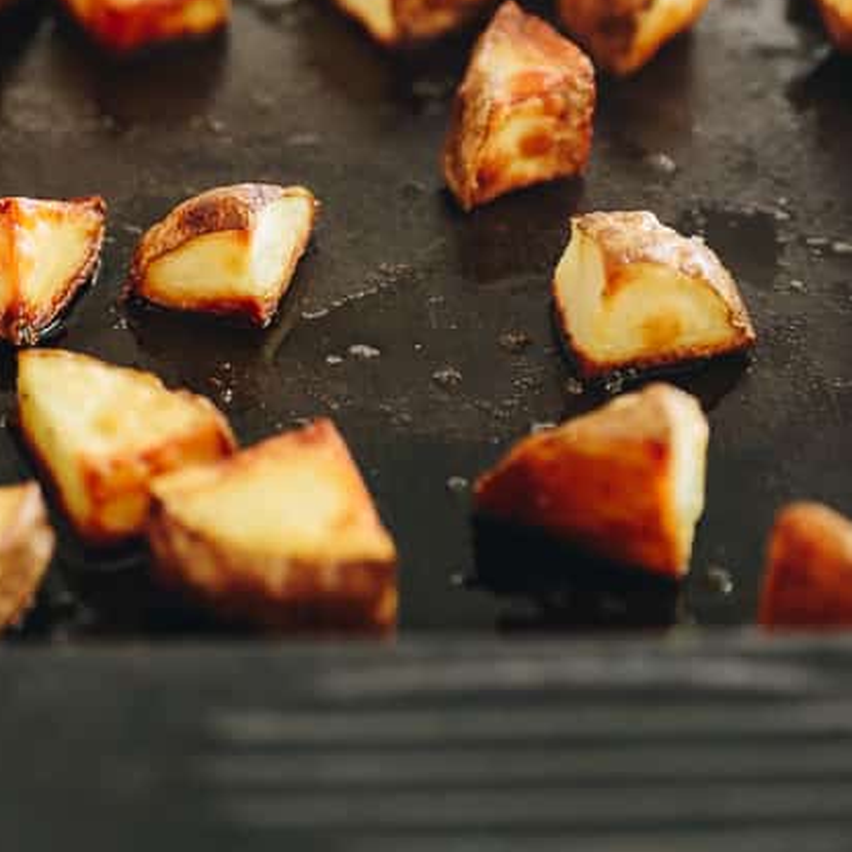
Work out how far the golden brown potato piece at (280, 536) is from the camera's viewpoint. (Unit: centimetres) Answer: 43.6
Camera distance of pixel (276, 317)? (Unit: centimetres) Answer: 49.2
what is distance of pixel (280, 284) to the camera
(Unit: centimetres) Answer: 49.2
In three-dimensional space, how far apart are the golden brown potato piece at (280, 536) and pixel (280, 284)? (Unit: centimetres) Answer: 6.2
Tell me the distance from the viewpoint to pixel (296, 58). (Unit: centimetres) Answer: 53.9
